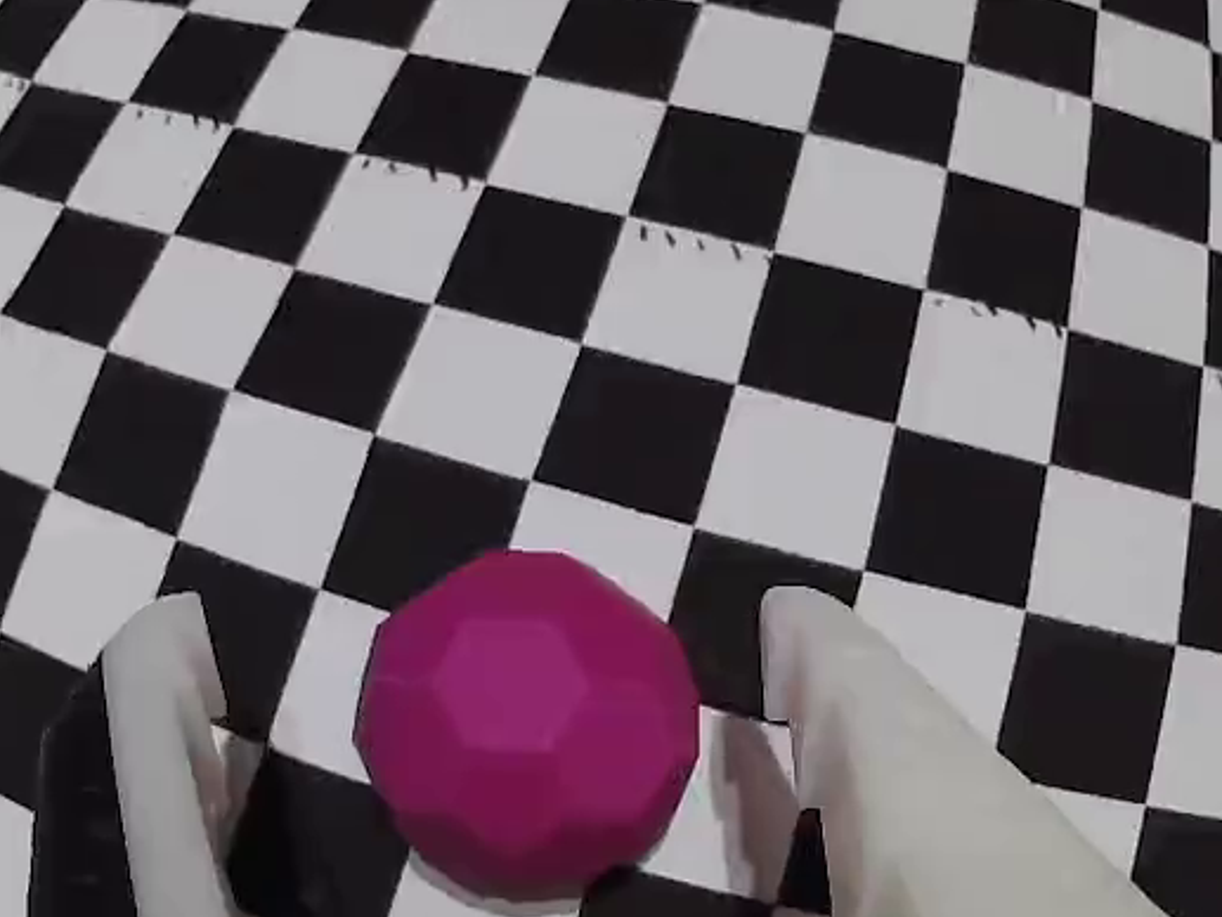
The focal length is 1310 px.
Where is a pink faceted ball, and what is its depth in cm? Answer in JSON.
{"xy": [525, 724], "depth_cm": 11.0}
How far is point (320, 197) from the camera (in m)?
0.171
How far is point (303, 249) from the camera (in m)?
0.167
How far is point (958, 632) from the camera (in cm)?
14.5
